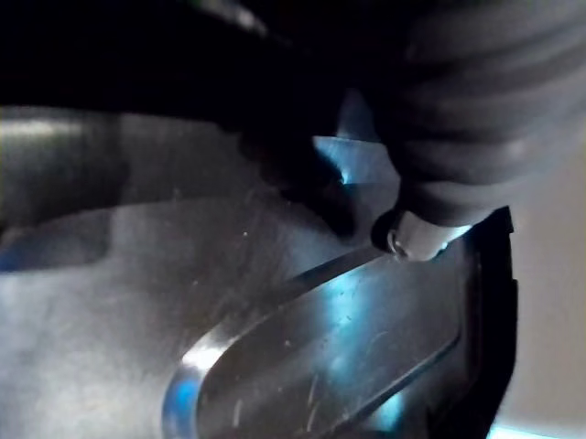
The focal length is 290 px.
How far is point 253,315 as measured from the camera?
9.1 centimetres

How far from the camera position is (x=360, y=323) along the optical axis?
5.01 inches

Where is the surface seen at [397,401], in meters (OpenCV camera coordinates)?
(0.052, 0.087, 0.151)

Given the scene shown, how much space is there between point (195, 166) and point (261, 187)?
2.1 cm

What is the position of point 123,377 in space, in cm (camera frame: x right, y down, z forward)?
(-4.4, 3.5, 7.1)

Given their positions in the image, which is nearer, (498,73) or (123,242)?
(498,73)

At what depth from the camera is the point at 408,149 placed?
0.209ft

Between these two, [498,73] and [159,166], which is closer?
[498,73]

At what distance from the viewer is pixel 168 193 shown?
0.074m

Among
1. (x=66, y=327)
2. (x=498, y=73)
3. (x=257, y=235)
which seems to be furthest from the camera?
(x=257, y=235)

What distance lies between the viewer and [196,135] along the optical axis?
0.079 metres

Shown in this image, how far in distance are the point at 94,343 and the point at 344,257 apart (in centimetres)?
8.3

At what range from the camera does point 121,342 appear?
0.230 ft

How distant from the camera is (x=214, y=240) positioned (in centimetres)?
8.2

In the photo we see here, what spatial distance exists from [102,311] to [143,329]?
0.035ft

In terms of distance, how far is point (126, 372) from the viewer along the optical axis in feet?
0.235

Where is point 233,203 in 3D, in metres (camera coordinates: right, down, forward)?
(-0.020, -0.010, 0.086)

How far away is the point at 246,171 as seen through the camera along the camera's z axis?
9.0cm

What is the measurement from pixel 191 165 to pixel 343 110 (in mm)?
59

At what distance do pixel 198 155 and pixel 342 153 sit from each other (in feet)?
0.179

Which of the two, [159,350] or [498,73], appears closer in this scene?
[498,73]

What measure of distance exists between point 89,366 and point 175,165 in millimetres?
53

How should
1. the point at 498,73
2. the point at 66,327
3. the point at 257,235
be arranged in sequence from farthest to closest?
the point at 257,235
the point at 66,327
the point at 498,73
